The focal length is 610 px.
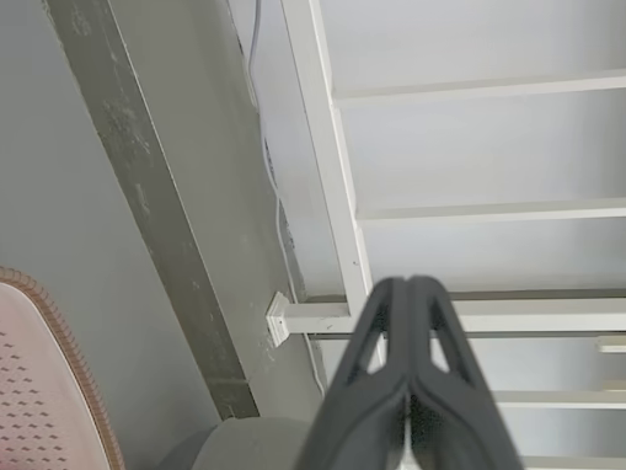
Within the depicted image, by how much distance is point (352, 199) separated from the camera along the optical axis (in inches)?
35.53

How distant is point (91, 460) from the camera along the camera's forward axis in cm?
54.6

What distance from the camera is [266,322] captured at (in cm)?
104.8

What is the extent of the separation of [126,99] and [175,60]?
105 millimetres

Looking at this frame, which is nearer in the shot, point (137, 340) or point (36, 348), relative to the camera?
point (36, 348)

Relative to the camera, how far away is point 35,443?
1.783 ft

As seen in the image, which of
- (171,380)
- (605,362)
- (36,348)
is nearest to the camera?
(36,348)

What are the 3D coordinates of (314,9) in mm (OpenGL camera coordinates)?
(3, 282, -767)

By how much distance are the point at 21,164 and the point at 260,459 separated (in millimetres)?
417

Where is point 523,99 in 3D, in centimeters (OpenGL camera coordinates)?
(35.5, 23.1, -99.3)

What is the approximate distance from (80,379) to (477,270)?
0.830 metres

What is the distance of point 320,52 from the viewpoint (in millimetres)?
791

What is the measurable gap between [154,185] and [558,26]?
661 millimetres

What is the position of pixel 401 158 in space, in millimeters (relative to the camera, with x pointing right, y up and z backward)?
(164, 142, -1107)

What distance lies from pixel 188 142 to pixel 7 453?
1.414 feet

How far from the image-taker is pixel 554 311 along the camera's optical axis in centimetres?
93.6

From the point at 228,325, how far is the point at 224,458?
0.225 meters

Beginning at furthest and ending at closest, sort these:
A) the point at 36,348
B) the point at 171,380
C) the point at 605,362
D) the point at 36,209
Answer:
the point at 605,362 > the point at 171,380 > the point at 36,209 > the point at 36,348

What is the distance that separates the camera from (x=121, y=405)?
772mm

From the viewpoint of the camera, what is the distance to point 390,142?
1.092 metres

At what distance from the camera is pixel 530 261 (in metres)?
1.126

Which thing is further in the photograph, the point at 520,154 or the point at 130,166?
the point at 520,154

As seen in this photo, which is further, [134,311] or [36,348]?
[134,311]
